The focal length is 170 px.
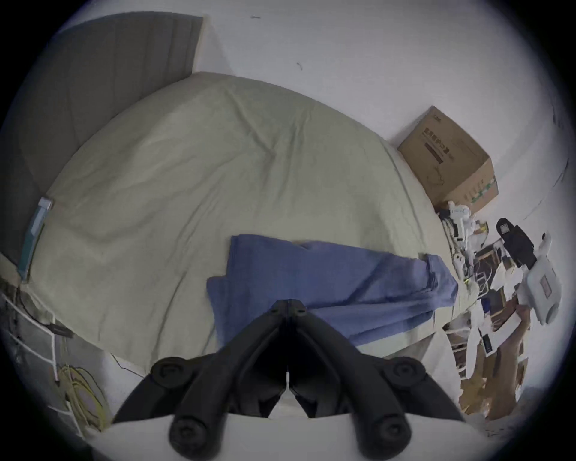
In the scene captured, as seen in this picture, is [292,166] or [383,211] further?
[383,211]

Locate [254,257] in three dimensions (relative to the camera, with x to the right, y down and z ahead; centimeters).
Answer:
(-4.3, 3.3, 21.6)

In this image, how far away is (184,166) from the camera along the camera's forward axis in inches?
9.76

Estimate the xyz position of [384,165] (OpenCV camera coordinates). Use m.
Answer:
(0.419, -0.286, 0.633)

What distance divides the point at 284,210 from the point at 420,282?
1.219 feet

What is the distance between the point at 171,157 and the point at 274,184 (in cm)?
20.4

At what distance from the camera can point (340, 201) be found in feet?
1.166

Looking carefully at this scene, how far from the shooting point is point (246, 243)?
223 mm

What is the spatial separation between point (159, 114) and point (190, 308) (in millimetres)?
483

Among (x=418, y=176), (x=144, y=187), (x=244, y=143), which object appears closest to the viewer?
(x=144, y=187)

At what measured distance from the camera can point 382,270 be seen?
29.8cm

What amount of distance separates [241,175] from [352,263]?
25.0cm

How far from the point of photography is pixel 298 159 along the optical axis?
37.5 cm

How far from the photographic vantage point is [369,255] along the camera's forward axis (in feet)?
1.005

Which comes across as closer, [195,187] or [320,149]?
[195,187]

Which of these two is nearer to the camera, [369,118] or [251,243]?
[251,243]

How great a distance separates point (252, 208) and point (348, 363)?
239 mm

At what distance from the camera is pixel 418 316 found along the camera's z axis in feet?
0.915

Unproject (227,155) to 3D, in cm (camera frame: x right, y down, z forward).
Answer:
(-11.8, -14.9, 29.8)

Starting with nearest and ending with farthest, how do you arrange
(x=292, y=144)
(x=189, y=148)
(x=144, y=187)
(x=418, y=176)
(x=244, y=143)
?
(x=144, y=187) < (x=189, y=148) < (x=244, y=143) < (x=292, y=144) < (x=418, y=176)

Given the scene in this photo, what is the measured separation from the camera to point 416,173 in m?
0.910

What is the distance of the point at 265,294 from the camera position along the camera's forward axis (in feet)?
0.647

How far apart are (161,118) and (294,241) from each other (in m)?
0.453
